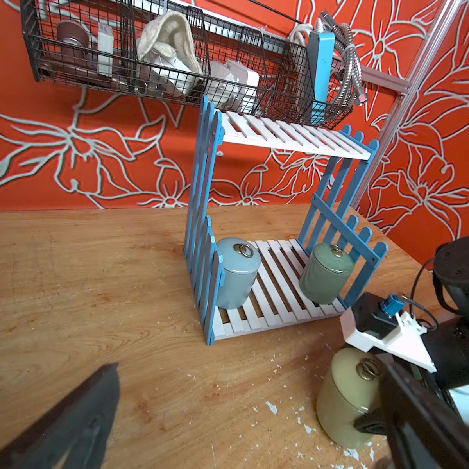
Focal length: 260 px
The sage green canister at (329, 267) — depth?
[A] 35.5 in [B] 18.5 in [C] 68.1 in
B

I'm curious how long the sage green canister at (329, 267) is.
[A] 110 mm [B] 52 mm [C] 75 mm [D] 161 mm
A

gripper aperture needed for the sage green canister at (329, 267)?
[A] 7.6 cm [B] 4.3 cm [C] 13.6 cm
A

